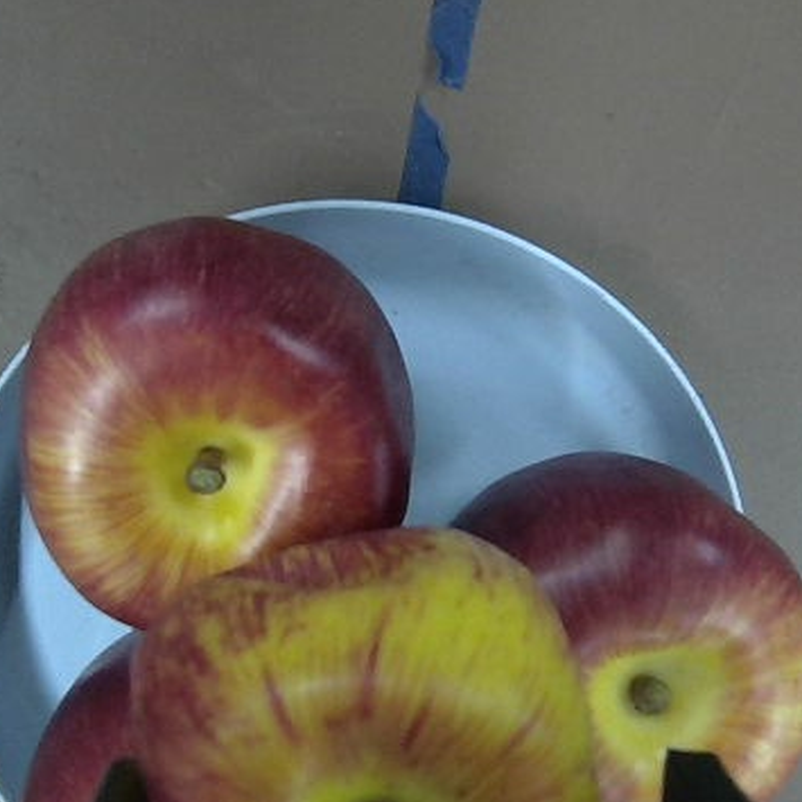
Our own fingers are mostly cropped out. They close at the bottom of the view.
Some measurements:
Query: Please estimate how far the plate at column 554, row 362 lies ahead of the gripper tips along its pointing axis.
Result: about 8.5 centimeters
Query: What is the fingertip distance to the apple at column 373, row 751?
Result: about 3.6 centimeters
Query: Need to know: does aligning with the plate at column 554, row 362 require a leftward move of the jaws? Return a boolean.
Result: false
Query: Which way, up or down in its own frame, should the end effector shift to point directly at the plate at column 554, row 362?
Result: up
